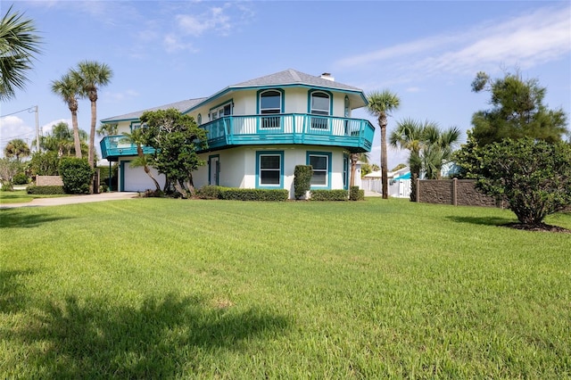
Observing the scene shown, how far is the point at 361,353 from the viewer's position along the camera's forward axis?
2605 mm

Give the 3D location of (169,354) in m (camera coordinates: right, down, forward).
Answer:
(-0.82, 1.16, 2.60)

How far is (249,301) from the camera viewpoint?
3.67 metres

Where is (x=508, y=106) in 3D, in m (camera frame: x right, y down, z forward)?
(14.51, -5.44, 24.00)

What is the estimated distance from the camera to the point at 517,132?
23.1 metres

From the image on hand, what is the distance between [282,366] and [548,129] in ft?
87.3

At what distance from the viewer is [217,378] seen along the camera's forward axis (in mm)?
2311

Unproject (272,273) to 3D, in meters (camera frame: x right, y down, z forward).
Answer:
(-0.17, 1.07, 4.71)

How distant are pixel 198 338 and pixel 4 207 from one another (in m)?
16.8

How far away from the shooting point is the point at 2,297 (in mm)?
3830

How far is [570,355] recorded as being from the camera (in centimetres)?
260

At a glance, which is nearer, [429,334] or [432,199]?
[429,334]

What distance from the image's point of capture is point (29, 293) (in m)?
3.98

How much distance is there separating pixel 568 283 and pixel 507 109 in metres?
23.5

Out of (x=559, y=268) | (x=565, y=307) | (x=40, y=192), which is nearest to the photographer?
(x=565, y=307)

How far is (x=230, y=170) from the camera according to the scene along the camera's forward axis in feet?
77.3

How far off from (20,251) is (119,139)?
2712cm

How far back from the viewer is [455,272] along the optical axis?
15.9 feet

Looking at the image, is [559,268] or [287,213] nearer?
[559,268]

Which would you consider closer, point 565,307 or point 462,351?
point 462,351

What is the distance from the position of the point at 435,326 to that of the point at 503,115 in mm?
25675

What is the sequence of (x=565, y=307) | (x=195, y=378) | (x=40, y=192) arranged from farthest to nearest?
(x=40, y=192) → (x=565, y=307) → (x=195, y=378)

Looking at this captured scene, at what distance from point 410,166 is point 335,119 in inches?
292
